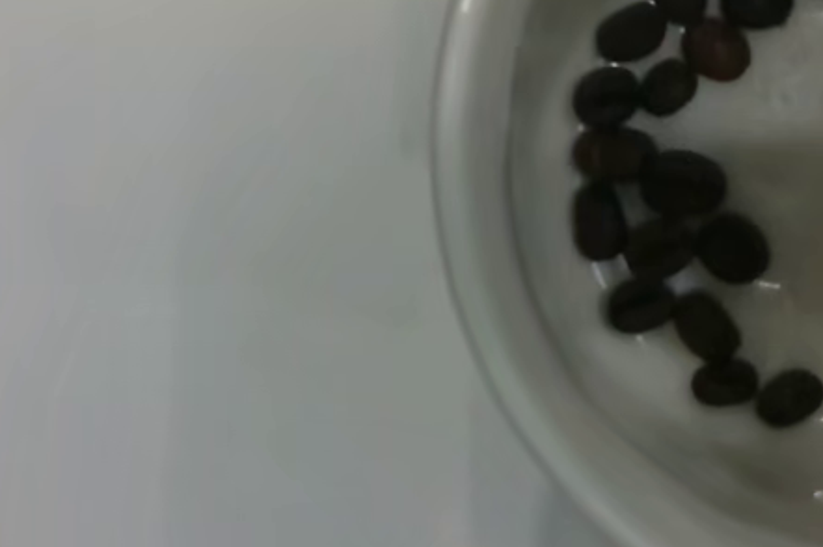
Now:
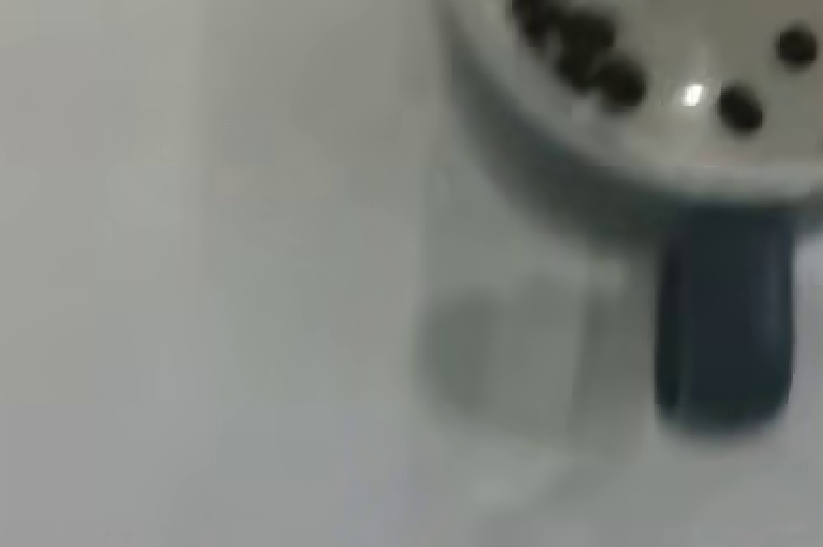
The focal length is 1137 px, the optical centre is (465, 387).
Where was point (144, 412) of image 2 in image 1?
[152, 124]
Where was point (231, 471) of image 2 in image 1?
[271, 196]
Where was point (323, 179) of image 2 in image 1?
out of view
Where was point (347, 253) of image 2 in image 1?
out of view
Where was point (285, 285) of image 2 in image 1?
out of view
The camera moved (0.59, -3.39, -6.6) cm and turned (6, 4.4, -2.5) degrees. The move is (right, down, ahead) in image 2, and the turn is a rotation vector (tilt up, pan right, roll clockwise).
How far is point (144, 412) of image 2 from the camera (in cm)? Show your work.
Match in image 1: (152, 124)
Lens distortion: small
Corrected for the turn = (152, 124) rotated by (-6, -4.4, 2.5) degrees = (72, 227)
Parallax in y = 227 − 412 = -185 px
Pixels from centre = 227 − 387 = -160 px
Depth = (focal length × move down − pixels from centre × move ahead) ÷ parallax = (1137 × (-3.39) − (-160) × (-6.6)) ÷ (-185) = (-3854.43 − 1056) ÷ (-185) = -4910.43 ÷ (-185) = 26.5 cm
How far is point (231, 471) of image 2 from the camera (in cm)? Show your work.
Match in image 1: (271, 196)
Lens distortion: small
Corrected for the turn = (271, 196) rotated by (-6, -4.4, 2.5) degrees = (189, 305)
Parallax in y = 305 − 471 = -166 px
Pixels from centre = 305 − 387 = -82 px
Depth = (focal length × move down − pixels from centre × move ahead) ÷ parallax = (1137 × (-3.39) − (-82) × (-6.6)) ÷ (-166) = (-3854.43 − 541.2) ÷ (-166) = -4395.63 ÷ (-166) = 26.5 cm
